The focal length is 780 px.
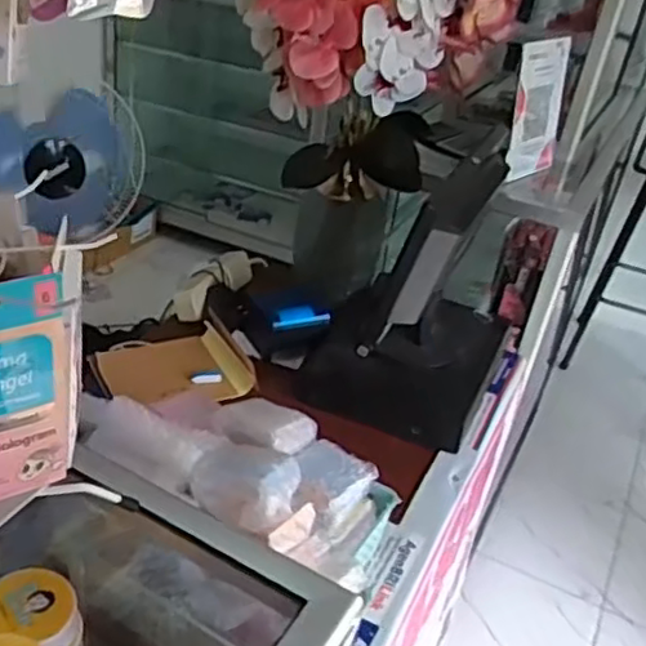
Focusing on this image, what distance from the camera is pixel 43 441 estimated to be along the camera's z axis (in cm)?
45.2

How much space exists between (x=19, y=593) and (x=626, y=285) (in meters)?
2.423

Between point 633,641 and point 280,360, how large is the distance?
1193 mm

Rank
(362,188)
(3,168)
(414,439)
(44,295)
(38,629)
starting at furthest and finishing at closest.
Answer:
(3,168) > (362,188) > (414,439) > (38,629) > (44,295)

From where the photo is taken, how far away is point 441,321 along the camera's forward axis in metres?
1.164

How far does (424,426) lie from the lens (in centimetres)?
105.4

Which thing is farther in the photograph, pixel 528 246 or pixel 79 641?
pixel 528 246

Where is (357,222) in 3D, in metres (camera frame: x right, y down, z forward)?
(0.053, -0.160, 1.273)

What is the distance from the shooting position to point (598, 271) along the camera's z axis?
8.748 feet

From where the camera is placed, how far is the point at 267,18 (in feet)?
3.605

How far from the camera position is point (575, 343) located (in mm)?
2704

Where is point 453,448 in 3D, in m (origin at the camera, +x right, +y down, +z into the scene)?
(0.171, 0.167, 1.059)

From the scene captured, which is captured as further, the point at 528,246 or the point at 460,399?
the point at 528,246

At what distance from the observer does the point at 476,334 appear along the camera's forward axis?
117.1 centimetres

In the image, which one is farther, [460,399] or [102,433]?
[460,399]

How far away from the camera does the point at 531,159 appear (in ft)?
4.193

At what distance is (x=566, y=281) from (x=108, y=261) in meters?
1.578

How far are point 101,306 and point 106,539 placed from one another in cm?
206.5

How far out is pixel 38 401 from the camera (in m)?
0.437

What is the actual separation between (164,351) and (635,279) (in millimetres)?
2006

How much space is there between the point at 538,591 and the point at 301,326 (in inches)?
42.87

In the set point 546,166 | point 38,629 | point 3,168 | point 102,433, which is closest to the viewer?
point 38,629

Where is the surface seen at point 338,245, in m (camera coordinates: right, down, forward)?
(0.023, -0.126, 1.296)
